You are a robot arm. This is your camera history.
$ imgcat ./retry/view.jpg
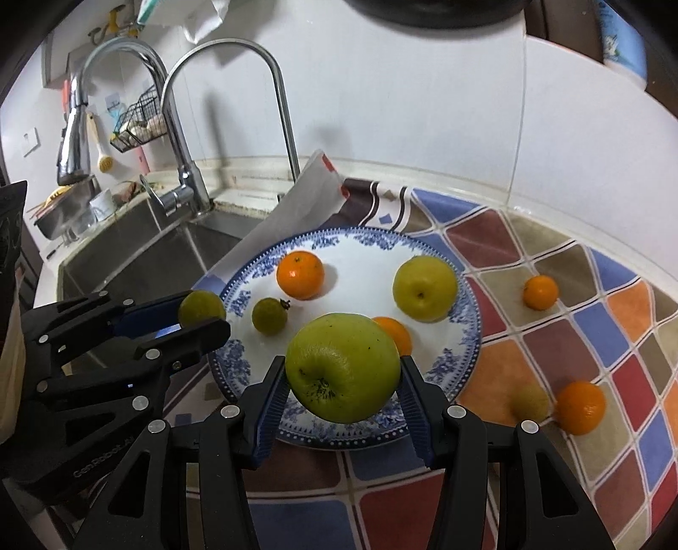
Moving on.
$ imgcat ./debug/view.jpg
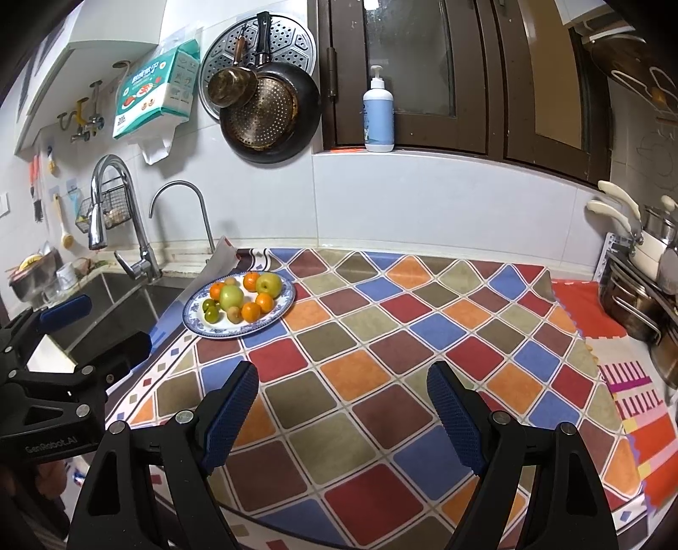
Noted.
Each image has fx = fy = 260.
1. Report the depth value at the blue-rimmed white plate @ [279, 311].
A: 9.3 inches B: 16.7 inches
B: 16.7 inches
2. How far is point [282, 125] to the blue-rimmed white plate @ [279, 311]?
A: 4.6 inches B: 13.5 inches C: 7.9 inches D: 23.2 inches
B: 13.5 inches
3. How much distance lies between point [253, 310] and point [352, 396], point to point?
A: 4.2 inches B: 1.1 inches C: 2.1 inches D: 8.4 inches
D: 8.4 inches
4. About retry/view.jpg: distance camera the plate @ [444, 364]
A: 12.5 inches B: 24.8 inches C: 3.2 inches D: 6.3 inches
D: 6.3 inches
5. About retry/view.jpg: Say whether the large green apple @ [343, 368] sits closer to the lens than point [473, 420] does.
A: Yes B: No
B: No
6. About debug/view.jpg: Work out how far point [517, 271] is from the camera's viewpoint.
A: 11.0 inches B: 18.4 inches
B: 18.4 inches
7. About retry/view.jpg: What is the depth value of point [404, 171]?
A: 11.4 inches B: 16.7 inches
A: 11.4 inches
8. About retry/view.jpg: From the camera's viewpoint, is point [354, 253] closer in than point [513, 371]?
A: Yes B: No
B: No
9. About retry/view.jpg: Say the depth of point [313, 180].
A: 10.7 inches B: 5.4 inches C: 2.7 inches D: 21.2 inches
A: 10.7 inches
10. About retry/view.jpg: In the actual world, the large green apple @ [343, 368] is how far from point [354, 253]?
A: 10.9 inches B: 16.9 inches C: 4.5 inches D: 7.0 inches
D: 7.0 inches
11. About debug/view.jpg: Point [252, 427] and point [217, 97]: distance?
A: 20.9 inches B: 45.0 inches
A: 20.9 inches
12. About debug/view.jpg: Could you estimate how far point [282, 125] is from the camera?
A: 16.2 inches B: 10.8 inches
A: 16.2 inches
